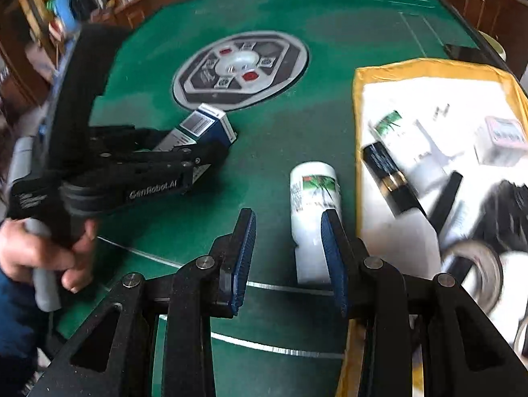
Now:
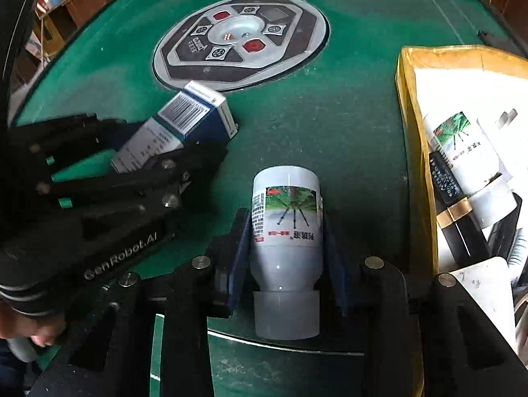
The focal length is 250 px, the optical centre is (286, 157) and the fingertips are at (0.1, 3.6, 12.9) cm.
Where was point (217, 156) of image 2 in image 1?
[221, 154]
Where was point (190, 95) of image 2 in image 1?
[202, 112]
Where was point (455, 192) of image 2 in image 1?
[390, 168]
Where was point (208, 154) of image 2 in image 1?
[215, 151]
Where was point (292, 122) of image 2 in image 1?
[277, 131]
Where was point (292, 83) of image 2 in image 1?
[277, 103]
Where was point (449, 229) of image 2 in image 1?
[388, 197]
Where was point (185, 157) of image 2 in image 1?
[198, 149]
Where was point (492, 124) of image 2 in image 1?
[430, 118]
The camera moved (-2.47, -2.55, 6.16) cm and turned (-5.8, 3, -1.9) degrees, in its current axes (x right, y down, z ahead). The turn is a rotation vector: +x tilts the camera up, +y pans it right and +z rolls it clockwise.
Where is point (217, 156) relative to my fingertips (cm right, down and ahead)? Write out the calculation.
Match in image 1: (221, 154)
Lens distortion: small
With the camera's turn undone = (221, 154) rotated by (5.8, -3, 1.9) degrees = (207, 126)
Shift in y = 126 - 156 = -30 px
Pixels from centre = 126 - 157 = -31 px
Depth = (focal length * move down - pixels from centre * move ahead) / shift = (250 * (-2.55) - (-31) * 6.16) / (-30) = (-637.5 - (-190.96)) / (-30) = -446.54 / (-30) = 14.9 cm
Right of the camera = (x - centre x) * depth / focal length = (217 - 286) * 14.9 / 250 = -4.1 cm
Down from the camera = (y - centre y) * depth / focal length = (156 - 157) * 14.9 / 250 = -0.1 cm
From the fingertips = (right, down, depth) - fingertips = (-4.1, -0.1, 14.9) - (0.1, 3.6, 12.9) = (-4.2, -3.7, 2.0) cm
Between the fingers? no
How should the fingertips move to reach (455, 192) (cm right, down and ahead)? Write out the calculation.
Match in image 1: (390, 168)
Lens distortion: too large to triangulate
Estimated depth ~ 11.4 cm
Right of the camera ~ 9.4 cm
Down from the camera ~ 1.9 cm
From the fingertips = (right, down, depth) - fingertips = (9.4, 1.9, 11.4) - (0.1, 3.6, 12.9) = (9.3, -1.7, -1.5) cm
Between the fingers? no
